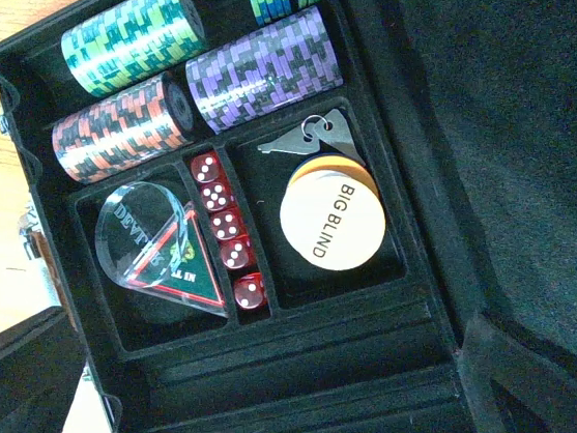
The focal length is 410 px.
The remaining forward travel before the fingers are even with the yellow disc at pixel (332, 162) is 12 cm.
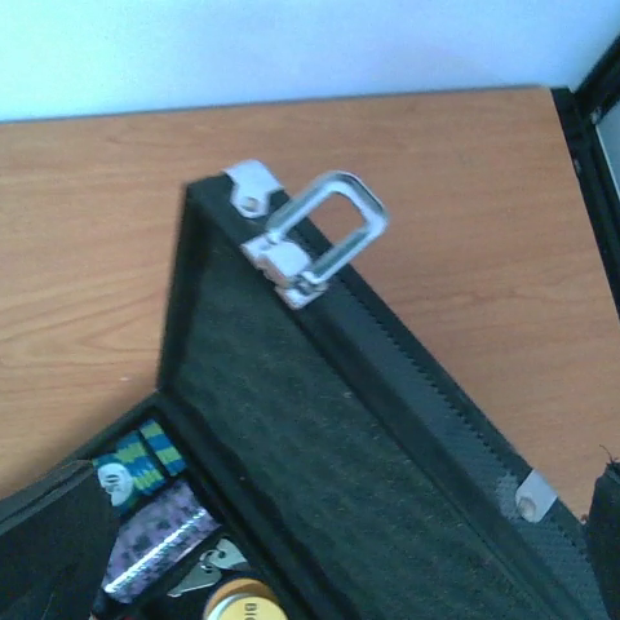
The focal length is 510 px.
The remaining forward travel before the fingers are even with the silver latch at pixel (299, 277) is 8 cm.
